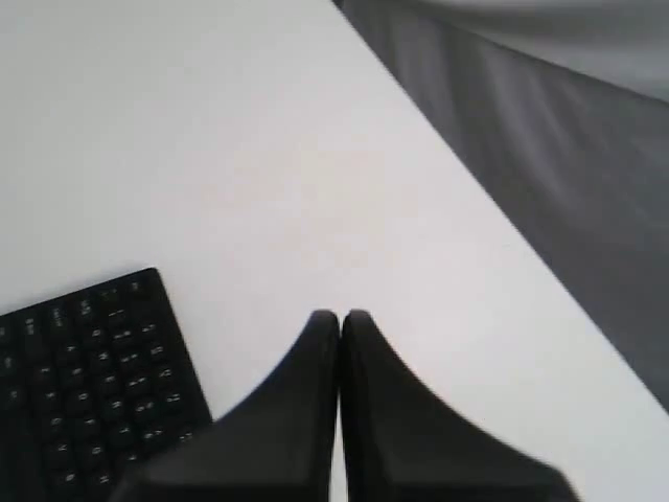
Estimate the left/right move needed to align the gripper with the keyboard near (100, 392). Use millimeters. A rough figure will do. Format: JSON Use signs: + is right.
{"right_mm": -163}

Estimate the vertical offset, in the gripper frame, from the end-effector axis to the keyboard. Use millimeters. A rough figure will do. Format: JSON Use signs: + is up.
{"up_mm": -161}

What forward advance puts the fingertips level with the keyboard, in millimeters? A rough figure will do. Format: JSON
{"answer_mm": 203}

